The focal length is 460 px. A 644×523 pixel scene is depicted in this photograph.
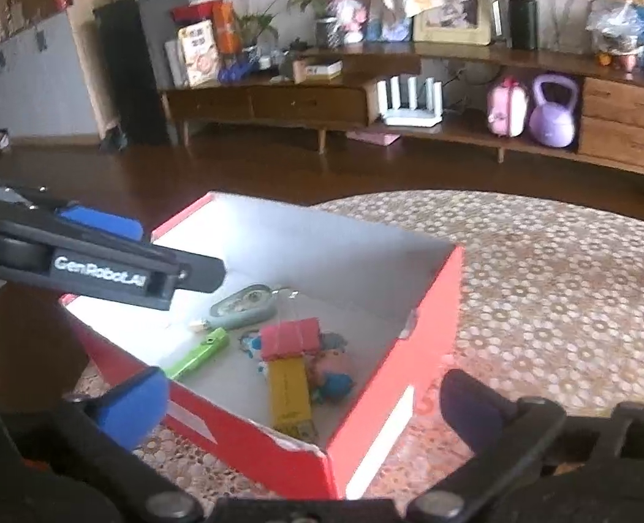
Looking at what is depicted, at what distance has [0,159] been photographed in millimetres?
3149

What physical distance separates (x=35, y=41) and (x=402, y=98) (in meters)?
2.582

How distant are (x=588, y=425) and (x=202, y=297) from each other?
1.546 ft

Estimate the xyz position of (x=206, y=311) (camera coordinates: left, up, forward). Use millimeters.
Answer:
(128, -55, 490)

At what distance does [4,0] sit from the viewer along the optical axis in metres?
2.743

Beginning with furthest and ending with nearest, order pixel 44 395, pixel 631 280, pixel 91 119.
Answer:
pixel 91 119, pixel 44 395, pixel 631 280

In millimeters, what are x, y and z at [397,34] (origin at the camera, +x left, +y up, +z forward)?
(-334, 982, 1785)

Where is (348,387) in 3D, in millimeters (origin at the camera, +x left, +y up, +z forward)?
(-22, -102, 357)

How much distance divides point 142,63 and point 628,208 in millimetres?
2415

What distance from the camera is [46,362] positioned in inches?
47.75

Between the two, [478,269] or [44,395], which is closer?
[478,269]

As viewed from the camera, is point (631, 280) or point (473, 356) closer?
point (473, 356)

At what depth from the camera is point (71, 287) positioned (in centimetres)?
14.2

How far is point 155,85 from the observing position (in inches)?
87.60

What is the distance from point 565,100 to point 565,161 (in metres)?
0.386

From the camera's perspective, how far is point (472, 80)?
180.9 cm

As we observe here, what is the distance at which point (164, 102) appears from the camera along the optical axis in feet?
7.445

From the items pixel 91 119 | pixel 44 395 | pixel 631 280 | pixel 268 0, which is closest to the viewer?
pixel 631 280

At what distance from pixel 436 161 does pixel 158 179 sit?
4.285 ft

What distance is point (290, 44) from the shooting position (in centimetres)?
198.8

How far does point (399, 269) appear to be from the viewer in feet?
1.311

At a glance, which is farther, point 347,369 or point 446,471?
point 347,369

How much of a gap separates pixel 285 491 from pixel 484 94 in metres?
1.910
